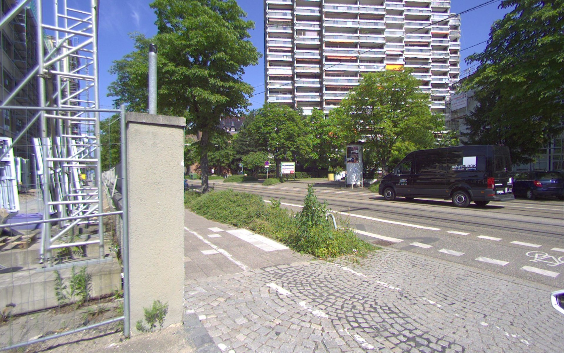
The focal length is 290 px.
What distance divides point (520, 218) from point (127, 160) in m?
11.2

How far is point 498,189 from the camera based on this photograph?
439 inches

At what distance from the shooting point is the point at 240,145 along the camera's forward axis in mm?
64525

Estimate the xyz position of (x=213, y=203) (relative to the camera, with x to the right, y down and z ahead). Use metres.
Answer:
(-2.57, 0.88, 10.49)

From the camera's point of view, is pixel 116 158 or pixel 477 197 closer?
pixel 116 158

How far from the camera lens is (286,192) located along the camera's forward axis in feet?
68.1

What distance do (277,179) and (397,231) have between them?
1283 inches

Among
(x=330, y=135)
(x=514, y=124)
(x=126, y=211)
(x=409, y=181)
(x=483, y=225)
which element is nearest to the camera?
(x=126, y=211)

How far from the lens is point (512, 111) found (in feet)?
54.7

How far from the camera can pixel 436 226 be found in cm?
812

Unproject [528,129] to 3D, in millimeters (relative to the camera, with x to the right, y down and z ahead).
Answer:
(15757, -3015, 18658)

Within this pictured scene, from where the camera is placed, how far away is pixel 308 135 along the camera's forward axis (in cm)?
4867

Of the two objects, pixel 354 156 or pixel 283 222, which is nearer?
pixel 283 222

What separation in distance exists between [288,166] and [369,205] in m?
44.4

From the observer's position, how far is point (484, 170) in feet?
37.4

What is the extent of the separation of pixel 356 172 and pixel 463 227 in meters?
19.4

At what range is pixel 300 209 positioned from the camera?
618 cm

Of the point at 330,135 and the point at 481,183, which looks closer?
the point at 481,183

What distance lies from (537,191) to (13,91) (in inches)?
794

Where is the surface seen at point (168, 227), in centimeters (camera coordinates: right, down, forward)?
(-315, 128, 785)

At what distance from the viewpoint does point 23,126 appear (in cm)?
3936

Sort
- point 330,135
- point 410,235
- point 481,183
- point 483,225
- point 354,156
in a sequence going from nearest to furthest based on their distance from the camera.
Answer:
1. point 410,235
2. point 483,225
3. point 481,183
4. point 354,156
5. point 330,135

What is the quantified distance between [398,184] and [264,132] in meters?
25.4
